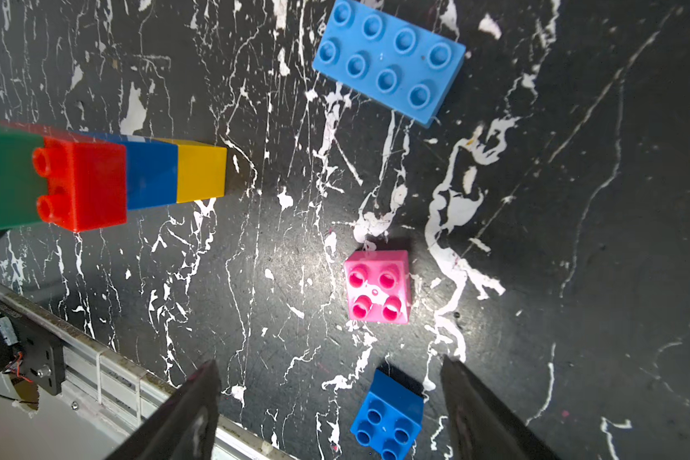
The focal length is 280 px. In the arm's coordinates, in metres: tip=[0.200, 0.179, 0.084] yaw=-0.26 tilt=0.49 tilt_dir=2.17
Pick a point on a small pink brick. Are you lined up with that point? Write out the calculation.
Small pink brick: pixel (376, 271)
Spot straight below the gripper: (374, 304)
Offset right in the picture ≈ 0.001 m
Offset up in the picture ≈ 0.017 m
Picture right, in the arm's axes = (cos(yaw), sin(yaw)) = (cos(-0.26), sin(-0.26)) = (0.966, -0.257)
Picture up, in the arm's axes = (-sin(yaw), cos(yaw)) = (0.257, 0.966)
Move = offset right × picture right + offset up × picture up = 0.001 × (0.966, -0.257) + 0.017 × (0.257, 0.966) = (0.005, 0.016) m
Goal = tip + move = (0.200, 0.179) + (0.005, 0.016) = (0.205, 0.195) m
Length of the move = √(0.005² + 0.016²) = 0.017 m
Lined up (within 0.02 m)? 0.017 < 0.02, so yes
